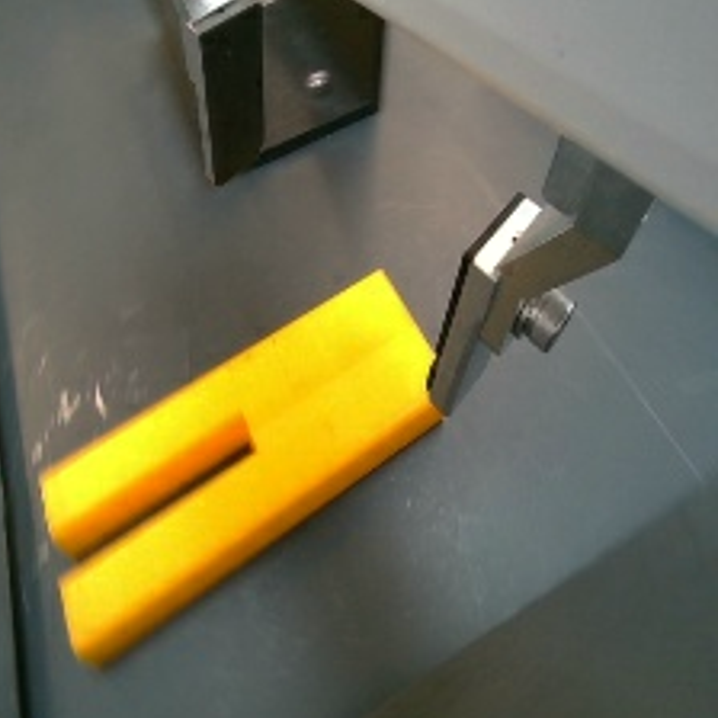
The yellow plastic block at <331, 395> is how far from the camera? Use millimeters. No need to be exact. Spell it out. One hundred ninety-three millimetres.
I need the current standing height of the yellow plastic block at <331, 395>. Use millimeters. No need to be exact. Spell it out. Twenty millimetres.
